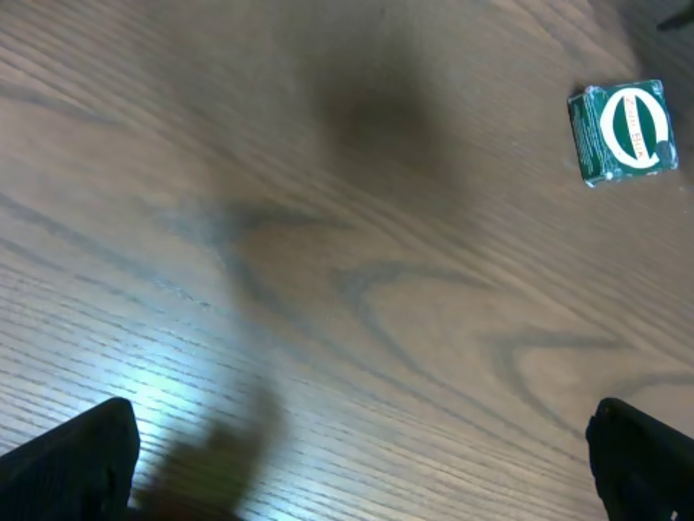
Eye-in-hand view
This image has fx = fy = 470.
foreground pick, point [687, 500] vs the packet at [623, 133]: Point [687, 500].
point [234, 210] / point [152, 453] distance: 141 mm.
camera-to-point [473, 306] distance: 304 mm.
point [138, 136] distance to camera: 264 mm.
depth reading for point [177, 259]: 264 mm.
measured depth of point [171, 421]: 258 mm.
sensor-to-point [152, 453] distance: 255 mm.
